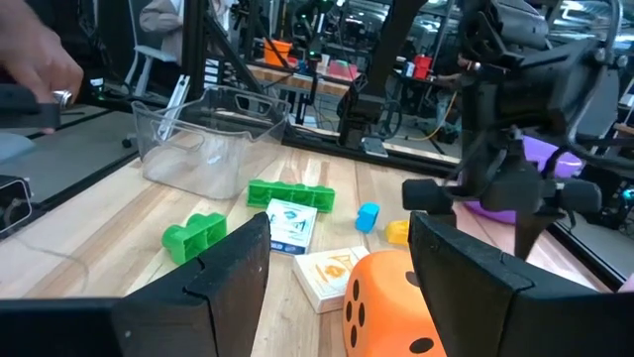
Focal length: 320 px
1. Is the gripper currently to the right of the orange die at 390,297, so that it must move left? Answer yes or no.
No.
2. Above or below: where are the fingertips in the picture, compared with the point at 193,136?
In the picture, the fingertips are below the point at 193,136.
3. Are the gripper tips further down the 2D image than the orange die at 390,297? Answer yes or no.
No.
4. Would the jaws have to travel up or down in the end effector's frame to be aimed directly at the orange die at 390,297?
It's down.
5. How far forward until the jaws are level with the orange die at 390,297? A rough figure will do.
Still 9 centimetres.
